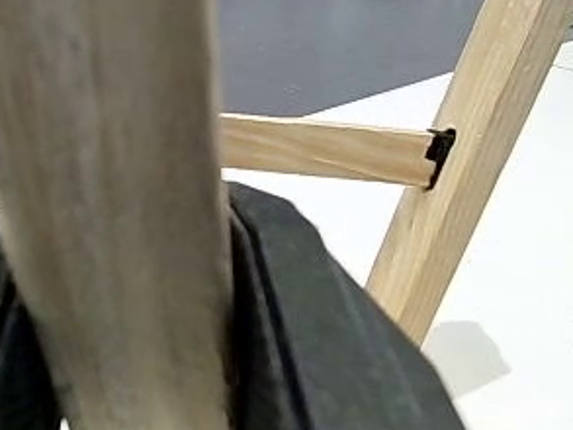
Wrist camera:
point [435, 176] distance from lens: 22.5 cm
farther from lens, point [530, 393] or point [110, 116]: point [530, 393]
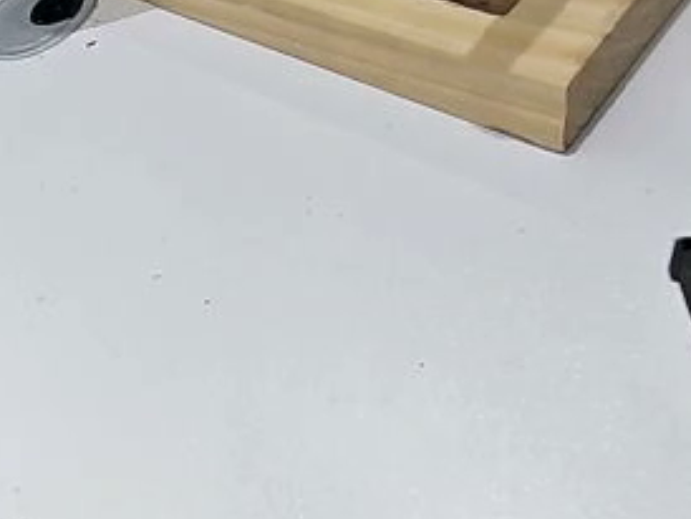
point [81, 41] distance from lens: 33.1 cm
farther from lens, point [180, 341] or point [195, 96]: point [195, 96]
